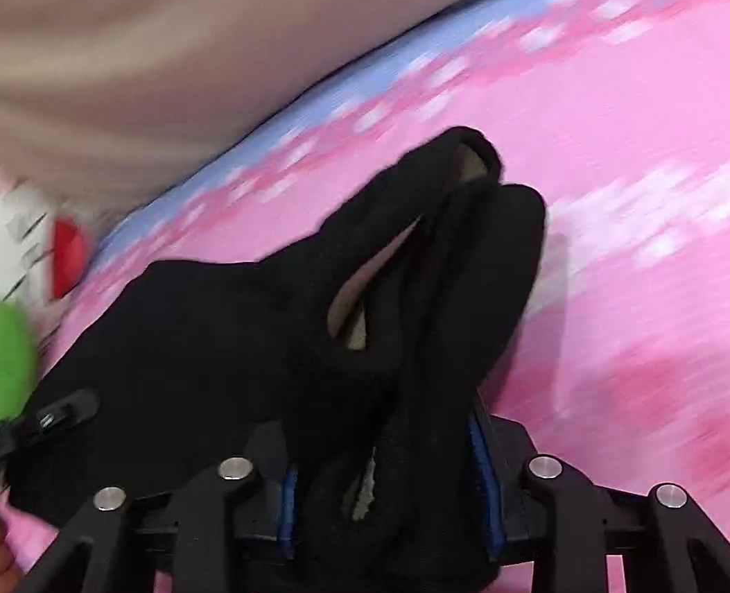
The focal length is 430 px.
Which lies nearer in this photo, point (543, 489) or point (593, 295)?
point (543, 489)

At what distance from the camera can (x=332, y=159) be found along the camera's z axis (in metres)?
0.400

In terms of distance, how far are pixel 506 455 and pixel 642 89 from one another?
270 millimetres

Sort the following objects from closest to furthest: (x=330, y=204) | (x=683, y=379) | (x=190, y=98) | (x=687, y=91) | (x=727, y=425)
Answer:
(x=727, y=425), (x=683, y=379), (x=687, y=91), (x=330, y=204), (x=190, y=98)

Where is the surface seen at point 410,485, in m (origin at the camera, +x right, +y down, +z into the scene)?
(0.010, 0.043, 0.091)

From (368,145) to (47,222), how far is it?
0.739 meters

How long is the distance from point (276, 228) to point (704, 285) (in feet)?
1.101

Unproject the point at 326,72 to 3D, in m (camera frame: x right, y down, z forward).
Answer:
(-0.053, -0.285, 0.496)

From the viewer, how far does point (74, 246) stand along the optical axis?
2.468 ft

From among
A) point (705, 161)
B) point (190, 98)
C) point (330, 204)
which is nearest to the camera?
point (705, 161)

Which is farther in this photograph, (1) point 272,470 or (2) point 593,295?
(2) point 593,295

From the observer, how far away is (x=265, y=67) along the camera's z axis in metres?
0.455

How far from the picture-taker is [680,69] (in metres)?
0.209

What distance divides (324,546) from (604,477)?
0.107 meters

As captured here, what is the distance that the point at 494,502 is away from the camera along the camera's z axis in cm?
7.3

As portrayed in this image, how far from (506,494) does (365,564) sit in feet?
0.116

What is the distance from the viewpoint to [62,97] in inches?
17.68

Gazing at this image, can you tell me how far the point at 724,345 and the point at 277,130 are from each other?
55.3cm

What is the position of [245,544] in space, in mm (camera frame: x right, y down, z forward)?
(-23, 46, 68)

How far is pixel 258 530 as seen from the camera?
2.73 inches

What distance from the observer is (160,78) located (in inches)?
17.21

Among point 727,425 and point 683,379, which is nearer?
point 727,425

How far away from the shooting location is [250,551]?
0.226 feet
